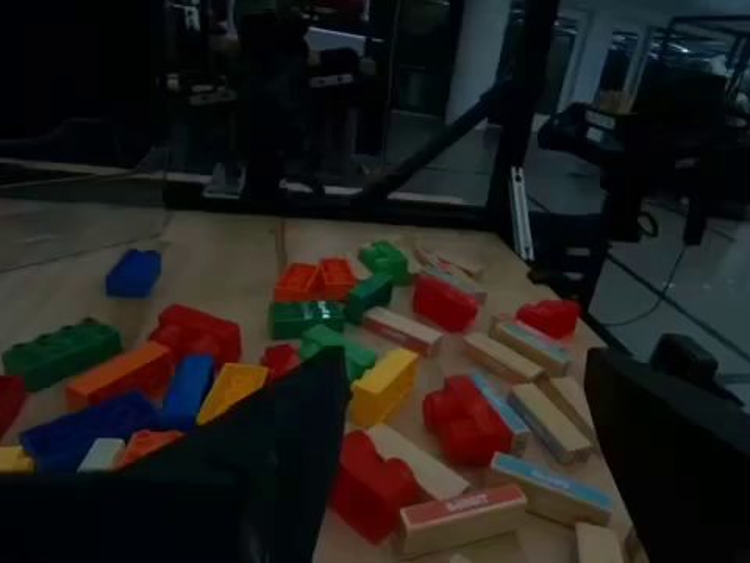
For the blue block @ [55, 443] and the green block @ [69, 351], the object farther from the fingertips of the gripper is the green block.
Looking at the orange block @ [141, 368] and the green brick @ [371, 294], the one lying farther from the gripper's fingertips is the green brick.
